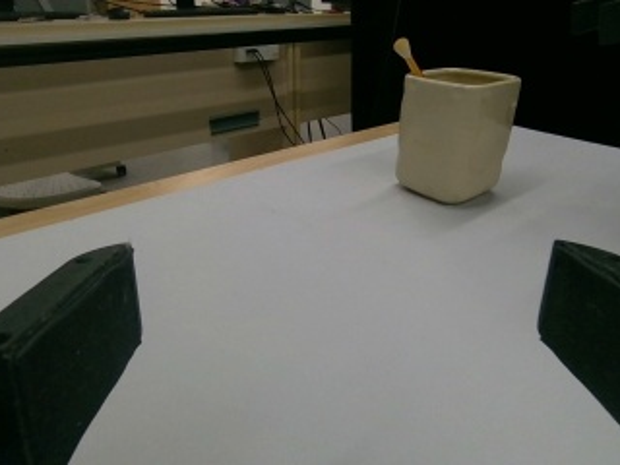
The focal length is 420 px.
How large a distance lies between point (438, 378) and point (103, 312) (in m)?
0.18

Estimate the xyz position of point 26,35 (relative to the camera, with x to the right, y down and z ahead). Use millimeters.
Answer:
(-709, -491, 1016)

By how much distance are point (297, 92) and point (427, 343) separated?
5.030 feet

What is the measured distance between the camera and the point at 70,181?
1.73 m

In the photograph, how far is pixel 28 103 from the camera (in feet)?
3.81

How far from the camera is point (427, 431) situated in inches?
7.42

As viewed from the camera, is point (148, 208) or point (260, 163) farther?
point (260, 163)

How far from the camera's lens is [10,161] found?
1194mm

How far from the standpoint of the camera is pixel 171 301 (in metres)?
0.27

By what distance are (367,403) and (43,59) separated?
3.376ft

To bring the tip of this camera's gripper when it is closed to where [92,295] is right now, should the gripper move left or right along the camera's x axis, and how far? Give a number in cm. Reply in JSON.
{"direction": "left", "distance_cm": 4.3}

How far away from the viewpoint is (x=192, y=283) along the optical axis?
28.4 centimetres

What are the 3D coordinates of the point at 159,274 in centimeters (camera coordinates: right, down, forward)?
(-10.6, 2.9, 29.3)

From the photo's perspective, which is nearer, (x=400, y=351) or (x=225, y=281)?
(x=400, y=351)

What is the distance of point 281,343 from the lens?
235mm

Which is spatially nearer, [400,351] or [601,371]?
[601,371]

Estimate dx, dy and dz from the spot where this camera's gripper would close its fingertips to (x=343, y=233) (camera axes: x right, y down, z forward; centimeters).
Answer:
(2.2, -0.7, 23.3)

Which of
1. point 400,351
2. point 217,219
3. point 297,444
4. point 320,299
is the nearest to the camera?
point 297,444

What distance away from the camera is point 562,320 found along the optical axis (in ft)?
0.29

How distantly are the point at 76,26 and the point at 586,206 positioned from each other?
1201mm

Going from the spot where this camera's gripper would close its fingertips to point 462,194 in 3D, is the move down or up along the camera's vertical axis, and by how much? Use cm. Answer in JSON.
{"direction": "up", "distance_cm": 4.2}

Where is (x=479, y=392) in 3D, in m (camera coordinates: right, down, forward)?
(0.083, 0.078, 0.208)

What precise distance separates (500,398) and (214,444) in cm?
13.6

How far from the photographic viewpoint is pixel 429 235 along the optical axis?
34.5 centimetres

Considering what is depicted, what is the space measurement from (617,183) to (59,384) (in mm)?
525

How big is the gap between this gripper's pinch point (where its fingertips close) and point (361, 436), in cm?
11.0

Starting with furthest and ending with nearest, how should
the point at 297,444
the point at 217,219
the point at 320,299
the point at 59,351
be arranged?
the point at 217,219
the point at 320,299
the point at 297,444
the point at 59,351
